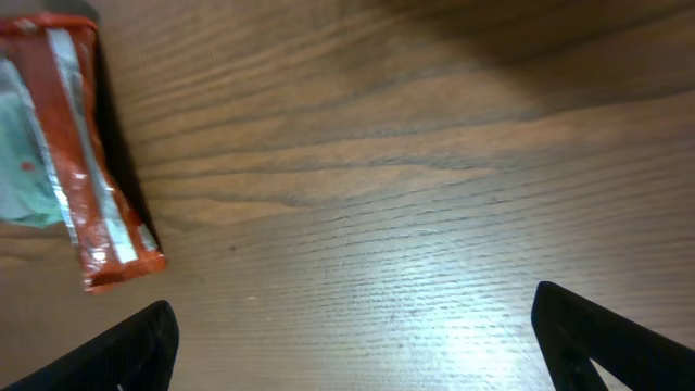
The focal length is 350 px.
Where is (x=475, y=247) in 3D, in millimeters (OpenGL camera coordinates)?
(67, -27, -180)

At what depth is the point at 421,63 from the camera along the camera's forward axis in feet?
0.545

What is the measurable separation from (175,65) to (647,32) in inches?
9.10

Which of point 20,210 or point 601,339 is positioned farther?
point 20,210

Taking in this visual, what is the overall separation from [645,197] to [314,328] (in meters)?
0.186

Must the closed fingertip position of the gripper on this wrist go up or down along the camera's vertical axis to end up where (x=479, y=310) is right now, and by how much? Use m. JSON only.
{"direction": "down", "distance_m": 0.027}

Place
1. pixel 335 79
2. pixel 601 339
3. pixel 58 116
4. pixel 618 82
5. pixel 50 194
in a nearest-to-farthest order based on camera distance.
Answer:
pixel 601 339
pixel 618 82
pixel 335 79
pixel 58 116
pixel 50 194

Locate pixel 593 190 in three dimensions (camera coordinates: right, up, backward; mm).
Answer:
(112, 2, -157)

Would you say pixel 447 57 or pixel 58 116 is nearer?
pixel 447 57

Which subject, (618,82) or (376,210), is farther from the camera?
(376,210)

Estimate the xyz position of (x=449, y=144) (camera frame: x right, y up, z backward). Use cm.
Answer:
(5.1, 2.4, -17.1)

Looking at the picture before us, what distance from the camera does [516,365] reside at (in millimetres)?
188

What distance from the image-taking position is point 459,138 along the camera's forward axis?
0.169 metres

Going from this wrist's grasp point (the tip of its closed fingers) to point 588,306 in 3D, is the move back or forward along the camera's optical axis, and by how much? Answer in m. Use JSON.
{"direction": "back", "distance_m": 0.019}

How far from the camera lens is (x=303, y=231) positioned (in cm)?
20.9

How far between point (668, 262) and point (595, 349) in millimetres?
125

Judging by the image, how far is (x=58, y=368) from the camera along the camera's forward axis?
63 mm

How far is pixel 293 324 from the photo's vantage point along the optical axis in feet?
0.748

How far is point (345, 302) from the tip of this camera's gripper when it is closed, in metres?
0.121

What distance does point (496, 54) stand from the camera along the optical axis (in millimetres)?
156

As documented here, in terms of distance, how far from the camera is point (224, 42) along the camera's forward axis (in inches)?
7.66

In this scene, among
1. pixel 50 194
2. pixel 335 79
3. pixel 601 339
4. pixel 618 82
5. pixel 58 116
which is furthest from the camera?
pixel 50 194

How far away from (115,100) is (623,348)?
274 mm

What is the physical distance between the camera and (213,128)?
8.28 inches

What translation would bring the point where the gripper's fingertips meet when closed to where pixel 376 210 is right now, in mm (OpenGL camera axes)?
(18, 26, -96)

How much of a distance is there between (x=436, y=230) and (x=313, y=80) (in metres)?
0.101

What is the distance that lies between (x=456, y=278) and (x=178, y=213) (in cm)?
18.0
